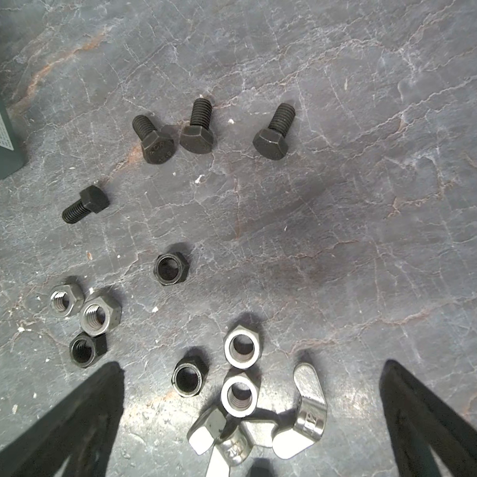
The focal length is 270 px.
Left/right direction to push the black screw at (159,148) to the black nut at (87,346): left.
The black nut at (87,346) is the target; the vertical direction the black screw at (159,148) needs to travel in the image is down.
